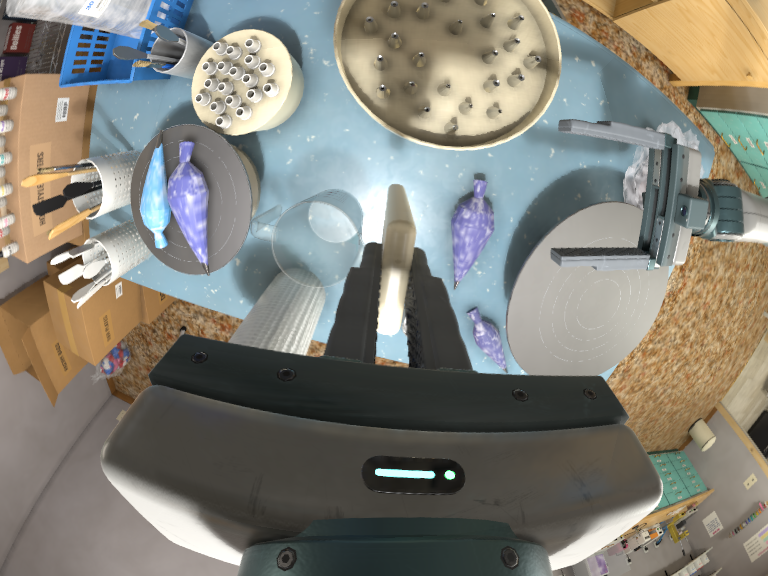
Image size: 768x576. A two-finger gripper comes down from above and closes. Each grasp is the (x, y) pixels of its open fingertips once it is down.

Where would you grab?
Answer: [[447, 231], [496, 227]]

